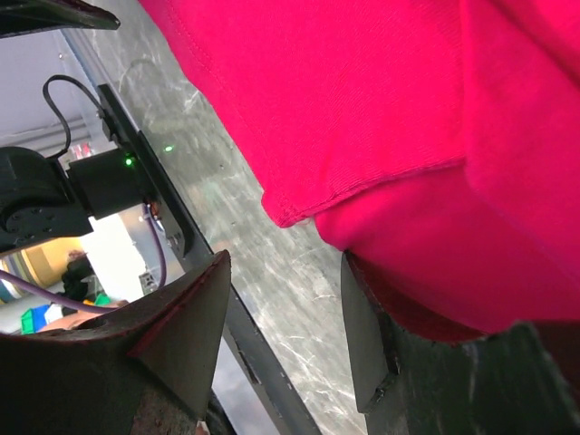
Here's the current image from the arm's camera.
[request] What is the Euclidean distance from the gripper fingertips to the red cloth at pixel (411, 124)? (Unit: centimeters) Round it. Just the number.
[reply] 8
